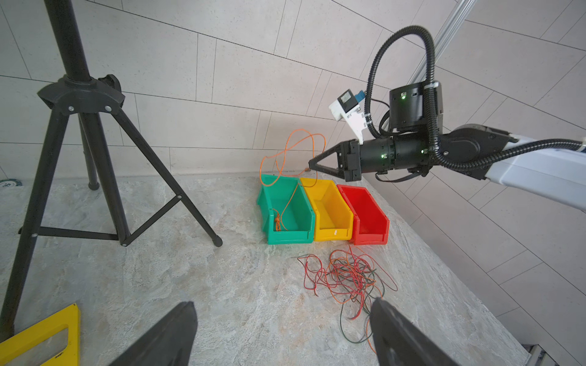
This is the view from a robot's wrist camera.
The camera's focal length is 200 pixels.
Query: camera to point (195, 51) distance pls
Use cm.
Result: I'd estimate 43.2 cm.
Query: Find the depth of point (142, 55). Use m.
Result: Around 0.406 m.
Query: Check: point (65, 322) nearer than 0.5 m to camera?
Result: Yes.
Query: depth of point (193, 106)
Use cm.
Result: Estimated at 50.6 cm.
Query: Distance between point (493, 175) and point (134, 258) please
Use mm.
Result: Around 606 mm, point to point.
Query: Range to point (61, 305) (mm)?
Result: Somewhere near 308 mm.
